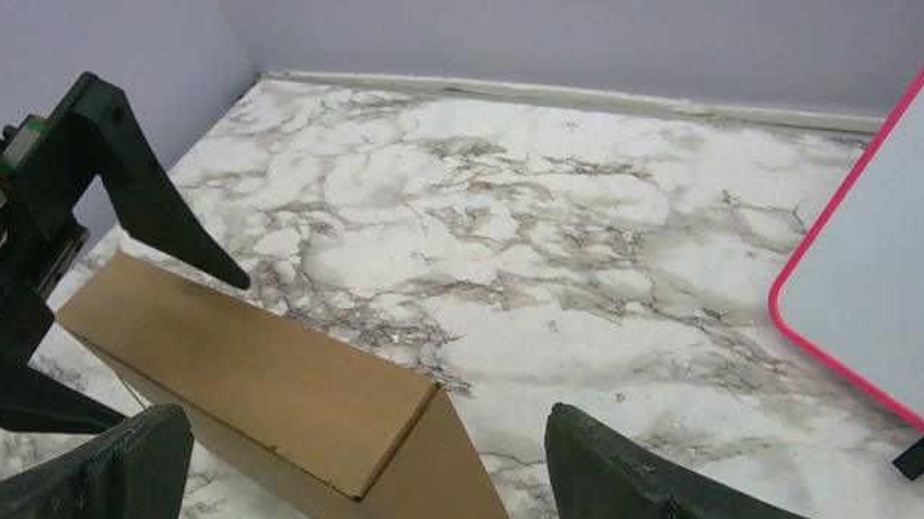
the whiteboard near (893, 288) left/right of gripper ... Right.
the box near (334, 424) left/right of gripper ... Left.
the whiteboard forward distance from tips along the tool axis ... 16.6 centimeters.
the box depth along approach from the gripper tips ... 6.6 centimeters.
